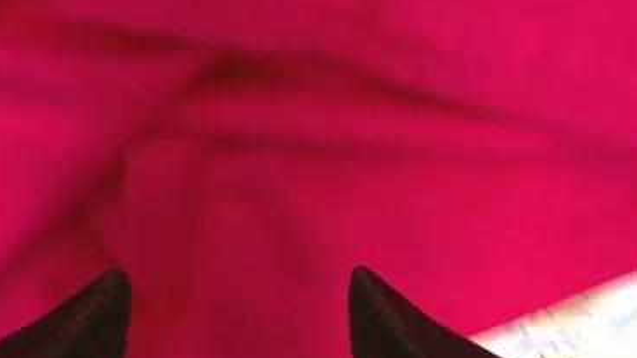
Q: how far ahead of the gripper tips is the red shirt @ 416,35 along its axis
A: 2.2in.
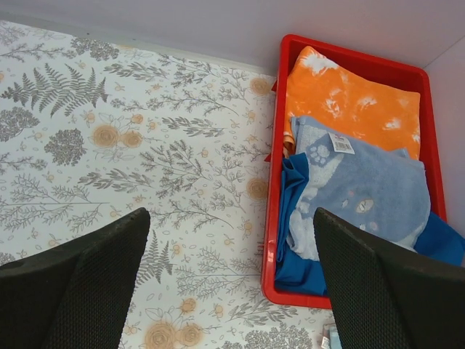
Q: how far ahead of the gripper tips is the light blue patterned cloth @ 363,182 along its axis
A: 7.7in.
